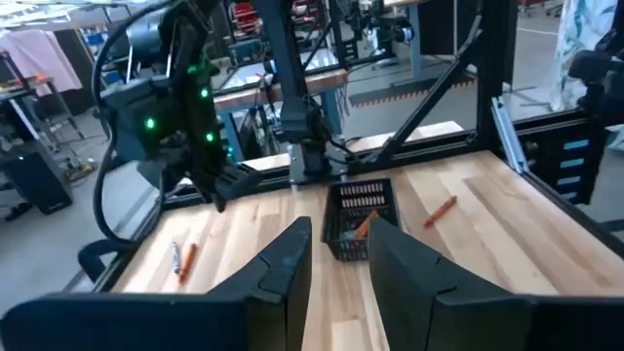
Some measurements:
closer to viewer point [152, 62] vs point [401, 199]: point [152, 62]
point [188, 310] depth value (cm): 3.4
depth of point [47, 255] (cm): 234.0
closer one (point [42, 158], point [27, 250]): point [27, 250]
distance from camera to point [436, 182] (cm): 59.5
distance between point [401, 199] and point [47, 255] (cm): 283.8
